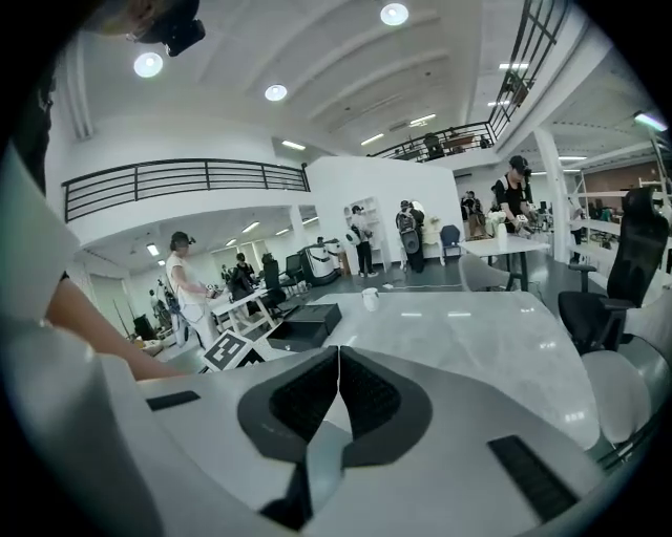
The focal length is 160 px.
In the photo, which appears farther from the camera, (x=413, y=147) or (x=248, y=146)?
(x=413, y=147)

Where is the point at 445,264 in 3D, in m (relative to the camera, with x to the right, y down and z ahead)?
(2.309, -0.124, 3.116)

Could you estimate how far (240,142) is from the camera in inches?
123.17

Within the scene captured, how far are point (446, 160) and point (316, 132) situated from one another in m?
5.09

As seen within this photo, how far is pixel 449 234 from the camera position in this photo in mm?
3050

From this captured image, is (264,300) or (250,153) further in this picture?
(250,153)

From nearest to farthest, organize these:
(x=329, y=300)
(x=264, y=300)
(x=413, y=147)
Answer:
(x=329, y=300) → (x=264, y=300) → (x=413, y=147)

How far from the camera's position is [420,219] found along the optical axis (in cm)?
307.9

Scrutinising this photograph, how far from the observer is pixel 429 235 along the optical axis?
320.7 cm

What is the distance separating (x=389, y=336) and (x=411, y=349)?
0.10 meters

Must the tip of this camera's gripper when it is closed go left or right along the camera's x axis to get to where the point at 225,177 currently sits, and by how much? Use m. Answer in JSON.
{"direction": "left", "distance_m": 2.634}

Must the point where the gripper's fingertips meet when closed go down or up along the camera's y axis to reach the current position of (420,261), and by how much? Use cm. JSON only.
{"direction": "up", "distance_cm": 23.3}

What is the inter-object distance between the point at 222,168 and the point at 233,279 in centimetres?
300.6

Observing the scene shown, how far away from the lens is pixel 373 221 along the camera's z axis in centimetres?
400.0

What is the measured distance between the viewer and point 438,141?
3798mm

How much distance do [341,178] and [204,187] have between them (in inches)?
134.37

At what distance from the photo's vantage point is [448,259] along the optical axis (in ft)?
11.08

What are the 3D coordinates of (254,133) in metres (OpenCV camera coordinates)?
(-2.474, -3.954, 3.401)

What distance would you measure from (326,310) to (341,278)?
141.25 inches

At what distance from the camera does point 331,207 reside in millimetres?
4537

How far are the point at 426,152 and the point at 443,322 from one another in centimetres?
605.6

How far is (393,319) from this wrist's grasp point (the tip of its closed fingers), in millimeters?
579

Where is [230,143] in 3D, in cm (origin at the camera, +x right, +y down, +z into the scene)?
(-279.4, -324.4, 290.2)

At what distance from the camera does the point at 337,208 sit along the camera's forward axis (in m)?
4.43

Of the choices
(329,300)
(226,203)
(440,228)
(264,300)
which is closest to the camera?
(329,300)

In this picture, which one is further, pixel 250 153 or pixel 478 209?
pixel 478 209

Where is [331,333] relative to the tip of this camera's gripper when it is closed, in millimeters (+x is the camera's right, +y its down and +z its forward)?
(-31, 211, 535)
